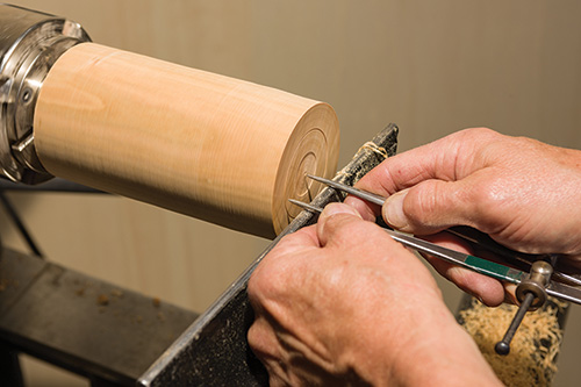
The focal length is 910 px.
(1) The cylindrical wood blank length? Tell me briefly.
Solution: Measured along its longest side, the cylindrical wood blank is about 170 millimeters.
(2) would the cylindrical wood blank be more than 30 millimeters across
(yes/no)
Solution: Yes.
